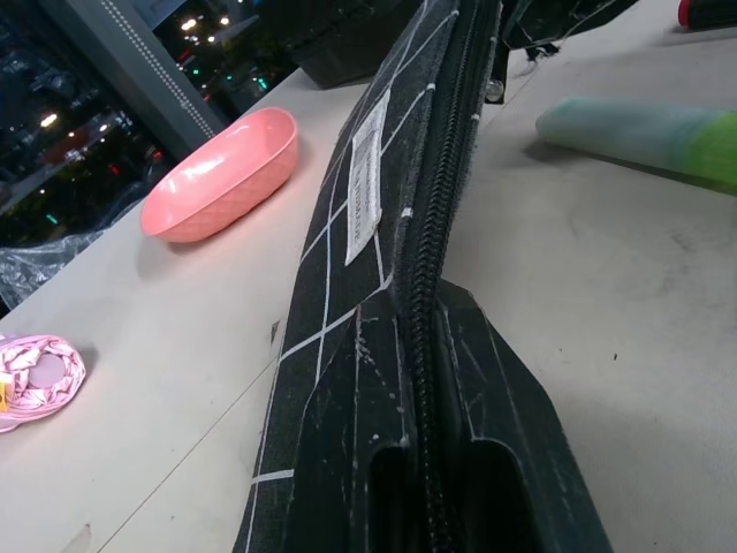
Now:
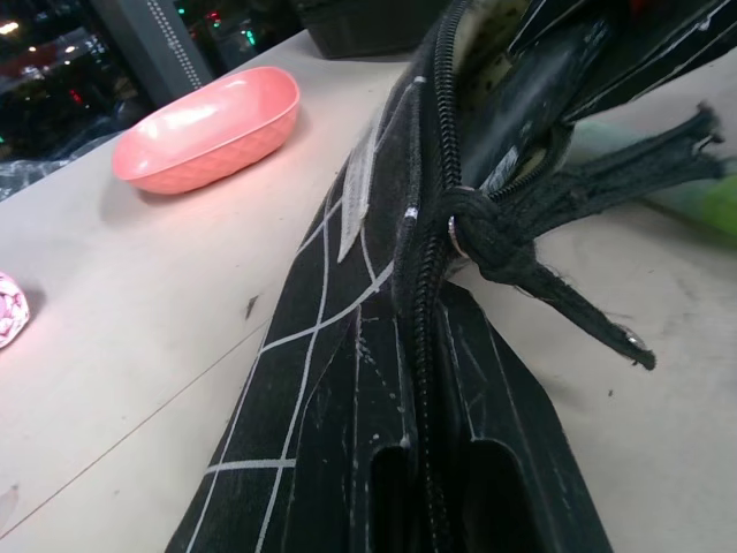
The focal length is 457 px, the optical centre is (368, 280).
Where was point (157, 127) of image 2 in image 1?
[176, 182]
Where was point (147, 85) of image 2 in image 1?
[170, 146]
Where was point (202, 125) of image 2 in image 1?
[216, 172]
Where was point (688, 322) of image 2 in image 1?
[685, 275]
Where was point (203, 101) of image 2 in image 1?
[214, 151]
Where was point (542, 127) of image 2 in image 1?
moved
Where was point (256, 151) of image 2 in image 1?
[266, 187]
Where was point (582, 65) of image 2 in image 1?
moved
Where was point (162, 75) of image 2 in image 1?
[180, 134]
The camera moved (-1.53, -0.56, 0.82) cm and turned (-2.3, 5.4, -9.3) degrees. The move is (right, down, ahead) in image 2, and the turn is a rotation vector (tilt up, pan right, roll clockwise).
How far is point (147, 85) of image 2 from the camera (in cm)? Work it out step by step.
Same point in image 1: (170, 146)
Lens distortion: small
With the camera's turn undone = (170, 146) rotated by (2.3, -5.4, 9.3) degrees = (141, 83)
Shift in x = 141 - 147 = -6 px, too small to triangulate
Depth ≈ 79.5 cm
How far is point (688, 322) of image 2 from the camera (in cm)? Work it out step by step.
Same point in image 1: (685, 275)
Lens distortion: small
With the camera's turn undone = (685, 275) rotated by (2.3, -5.4, 9.3) degrees = (623, 303)
Shift in x = 623 - 688 = -65 px
Pixels from centre = 623 - 368 = 255 px
Depth = (focal length × move right - pixels from centre × move ahead) / shift = (457 × (-1.53) - 255 × 0.82) / (-65) = (-699.21 - 209.1) / (-65) = -908.31 / (-65) = 14.0 cm
